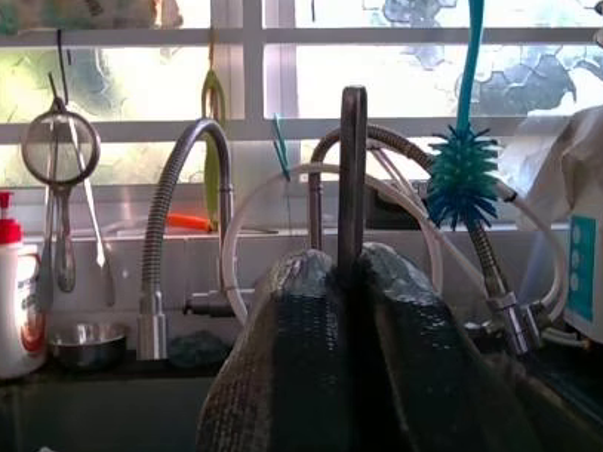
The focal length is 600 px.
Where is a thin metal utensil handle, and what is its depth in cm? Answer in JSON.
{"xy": [351, 174], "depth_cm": 9.4}
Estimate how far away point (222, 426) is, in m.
0.06
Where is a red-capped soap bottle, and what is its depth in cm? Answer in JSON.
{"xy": [8, 292], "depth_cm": 57.5}
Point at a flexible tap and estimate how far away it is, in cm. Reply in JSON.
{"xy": [154, 233], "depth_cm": 44.9}
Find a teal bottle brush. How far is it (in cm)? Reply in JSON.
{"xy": [462, 157], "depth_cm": 48.3}
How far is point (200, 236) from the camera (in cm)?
63.3
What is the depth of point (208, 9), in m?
0.67
